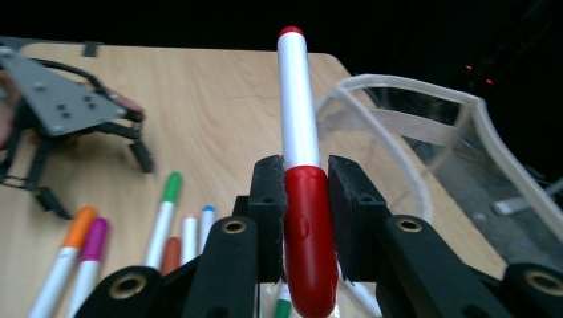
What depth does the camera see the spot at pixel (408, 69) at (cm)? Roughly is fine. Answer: approx. 153 cm
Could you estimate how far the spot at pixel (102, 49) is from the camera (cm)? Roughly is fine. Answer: approx. 49 cm
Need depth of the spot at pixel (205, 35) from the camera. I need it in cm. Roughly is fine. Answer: approx. 119 cm
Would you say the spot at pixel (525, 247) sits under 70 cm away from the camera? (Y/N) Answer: N
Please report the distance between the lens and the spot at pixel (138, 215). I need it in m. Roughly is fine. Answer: approx. 0.32 m
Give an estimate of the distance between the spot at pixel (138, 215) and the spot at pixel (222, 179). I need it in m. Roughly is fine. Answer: approx. 0.11 m
